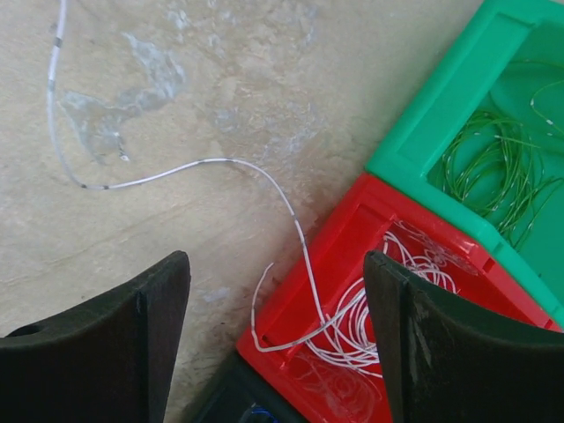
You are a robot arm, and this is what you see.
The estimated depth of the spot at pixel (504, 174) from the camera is 0.28 m.
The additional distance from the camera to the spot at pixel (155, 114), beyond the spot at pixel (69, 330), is 0.11 m.
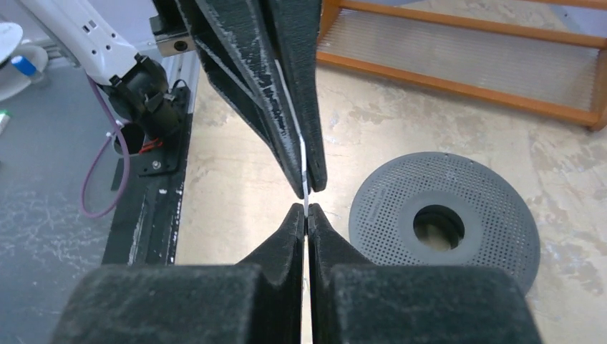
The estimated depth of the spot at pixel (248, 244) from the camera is 0.44 m.
